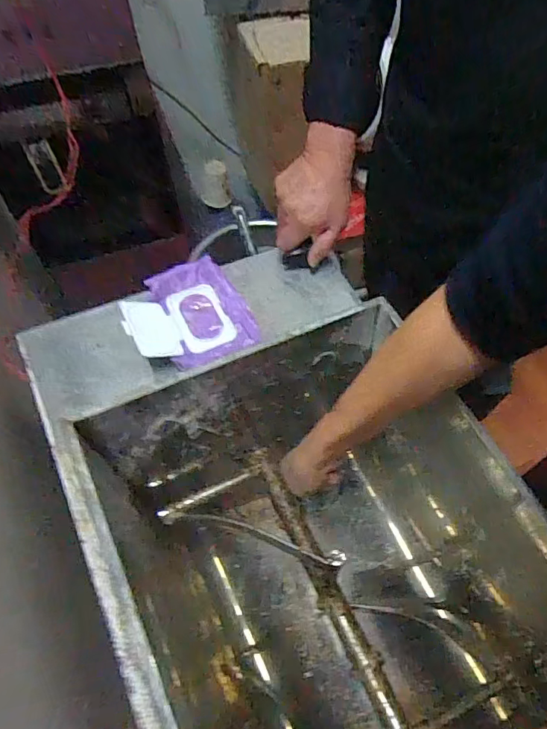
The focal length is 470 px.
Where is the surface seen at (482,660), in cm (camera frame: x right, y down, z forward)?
(27.9, 39.8, 54.1)

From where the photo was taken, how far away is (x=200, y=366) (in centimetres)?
52.0

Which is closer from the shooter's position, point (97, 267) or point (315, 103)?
point (315, 103)

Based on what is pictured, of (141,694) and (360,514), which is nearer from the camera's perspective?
(141,694)

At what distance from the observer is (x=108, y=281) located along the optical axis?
116.5 cm

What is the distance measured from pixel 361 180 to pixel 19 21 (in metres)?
0.540

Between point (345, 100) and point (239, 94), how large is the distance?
563mm

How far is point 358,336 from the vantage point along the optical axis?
589 mm

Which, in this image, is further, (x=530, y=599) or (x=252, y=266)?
(x=252, y=266)

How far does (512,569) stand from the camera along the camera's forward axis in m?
0.535

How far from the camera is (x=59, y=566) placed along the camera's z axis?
86.3 cm

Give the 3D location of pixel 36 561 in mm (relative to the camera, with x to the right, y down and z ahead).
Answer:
(-424, 364, 854)

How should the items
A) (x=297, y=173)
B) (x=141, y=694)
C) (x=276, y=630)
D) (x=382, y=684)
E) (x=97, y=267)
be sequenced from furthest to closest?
(x=97, y=267) → (x=276, y=630) → (x=297, y=173) → (x=382, y=684) → (x=141, y=694)

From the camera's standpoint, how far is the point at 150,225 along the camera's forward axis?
3.935 ft

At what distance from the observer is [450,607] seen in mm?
636

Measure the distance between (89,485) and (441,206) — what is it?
0.530 m

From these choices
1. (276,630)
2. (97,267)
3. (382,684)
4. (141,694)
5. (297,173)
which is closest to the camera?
(141,694)

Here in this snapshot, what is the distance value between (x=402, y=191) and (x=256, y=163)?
784 mm

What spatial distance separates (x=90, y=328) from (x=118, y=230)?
59.6 centimetres

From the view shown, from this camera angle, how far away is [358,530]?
2.511 feet

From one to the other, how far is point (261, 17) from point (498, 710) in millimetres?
1217

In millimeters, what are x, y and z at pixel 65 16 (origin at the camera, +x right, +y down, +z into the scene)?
(-283, -475, 801)

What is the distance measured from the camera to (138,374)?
1.921 ft
